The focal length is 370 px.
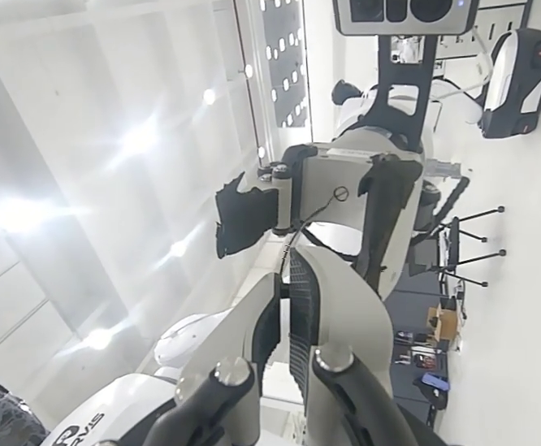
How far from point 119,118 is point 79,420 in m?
5.432

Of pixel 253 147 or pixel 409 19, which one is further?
pixel 253 147

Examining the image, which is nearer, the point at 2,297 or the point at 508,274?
the point at 508,274

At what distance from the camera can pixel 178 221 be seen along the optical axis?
618.0 centimetres

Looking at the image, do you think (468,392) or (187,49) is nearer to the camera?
(468,392)

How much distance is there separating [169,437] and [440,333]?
507.2cm

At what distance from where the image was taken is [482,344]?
10.793ft

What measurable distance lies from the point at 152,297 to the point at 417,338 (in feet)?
13.350

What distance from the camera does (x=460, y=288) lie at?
421.3cm

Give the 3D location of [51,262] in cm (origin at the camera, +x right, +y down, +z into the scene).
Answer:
(-271.5, 53.9, 455.2)

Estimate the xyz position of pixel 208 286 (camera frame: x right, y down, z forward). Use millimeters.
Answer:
(-1163, 1265, 6828)

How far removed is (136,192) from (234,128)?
2.590 meters

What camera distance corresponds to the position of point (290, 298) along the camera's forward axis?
0.375 feet

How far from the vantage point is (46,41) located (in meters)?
4.499

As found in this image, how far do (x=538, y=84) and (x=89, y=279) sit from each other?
205.38 inches

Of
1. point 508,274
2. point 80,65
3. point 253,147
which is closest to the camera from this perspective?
point 508,274

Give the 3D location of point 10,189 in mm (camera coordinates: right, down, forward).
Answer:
(-2911, -325, 4257)

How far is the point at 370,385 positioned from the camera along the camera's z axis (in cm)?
7.7

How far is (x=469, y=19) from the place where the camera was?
0.575 feet

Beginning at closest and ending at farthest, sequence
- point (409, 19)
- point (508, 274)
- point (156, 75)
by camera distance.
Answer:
point (409, 19) → point (508, 274) → point (156, 75)

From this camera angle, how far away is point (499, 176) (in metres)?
3.392

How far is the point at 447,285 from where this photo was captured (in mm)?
4393

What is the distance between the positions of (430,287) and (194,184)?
417.6 centimetres
